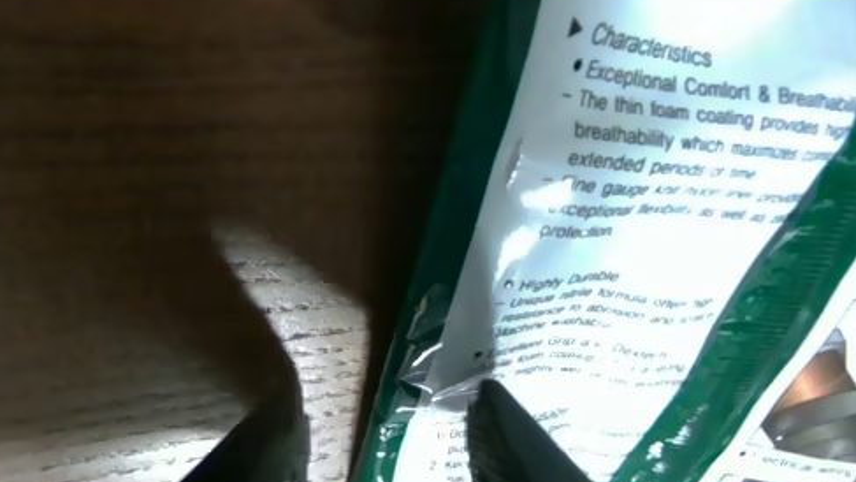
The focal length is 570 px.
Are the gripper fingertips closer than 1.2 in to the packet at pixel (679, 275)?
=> No
